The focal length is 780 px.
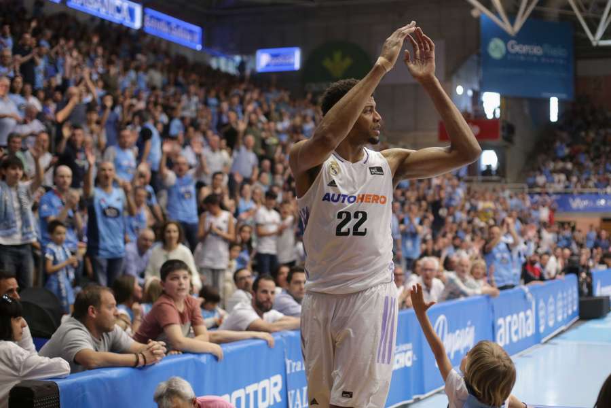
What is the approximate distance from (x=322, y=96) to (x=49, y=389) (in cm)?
202

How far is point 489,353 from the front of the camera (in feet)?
13.2

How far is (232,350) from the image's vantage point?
5.73 metres

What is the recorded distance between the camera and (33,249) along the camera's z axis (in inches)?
351

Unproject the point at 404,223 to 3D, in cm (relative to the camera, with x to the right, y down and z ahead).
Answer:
(237, 46, 1866)

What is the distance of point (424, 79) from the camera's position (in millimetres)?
3812

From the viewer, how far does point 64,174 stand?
913 centimetres

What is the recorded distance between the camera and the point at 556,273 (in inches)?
743

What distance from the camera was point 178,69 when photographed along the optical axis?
21.8 metres

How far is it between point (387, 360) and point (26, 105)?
28.5 ft

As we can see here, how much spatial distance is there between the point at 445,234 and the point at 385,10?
48.3ft

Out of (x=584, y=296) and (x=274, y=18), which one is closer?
(x=584, y=296)

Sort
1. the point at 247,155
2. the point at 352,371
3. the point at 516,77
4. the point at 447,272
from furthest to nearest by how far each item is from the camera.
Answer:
the point at 516,77, the point at 247,155, the point at 447,272, the point at 352,371

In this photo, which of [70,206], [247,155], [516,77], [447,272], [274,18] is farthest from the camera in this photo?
[274,18]

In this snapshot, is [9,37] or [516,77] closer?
[9,37]

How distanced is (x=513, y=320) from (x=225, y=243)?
435cm

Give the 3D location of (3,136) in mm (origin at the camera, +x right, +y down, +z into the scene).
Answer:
(-4056, -906, 10492)

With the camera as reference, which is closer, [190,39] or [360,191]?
[360,191]

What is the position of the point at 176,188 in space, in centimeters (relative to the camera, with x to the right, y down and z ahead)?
(-192, -24, 1170)

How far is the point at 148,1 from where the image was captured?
28.8 meters

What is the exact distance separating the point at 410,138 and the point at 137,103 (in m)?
18.3

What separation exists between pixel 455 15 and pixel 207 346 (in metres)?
27.1

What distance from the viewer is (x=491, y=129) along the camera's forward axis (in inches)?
1232
